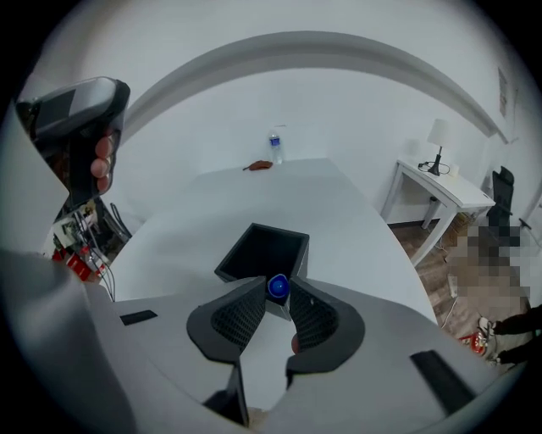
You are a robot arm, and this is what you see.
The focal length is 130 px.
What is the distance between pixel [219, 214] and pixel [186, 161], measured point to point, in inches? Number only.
30.5
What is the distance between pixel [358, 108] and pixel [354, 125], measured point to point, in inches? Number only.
4.1
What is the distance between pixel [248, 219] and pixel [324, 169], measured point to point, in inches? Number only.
19.4
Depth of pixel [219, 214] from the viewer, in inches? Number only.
17.0
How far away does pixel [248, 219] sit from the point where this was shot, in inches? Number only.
15.2
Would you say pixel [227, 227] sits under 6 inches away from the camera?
no
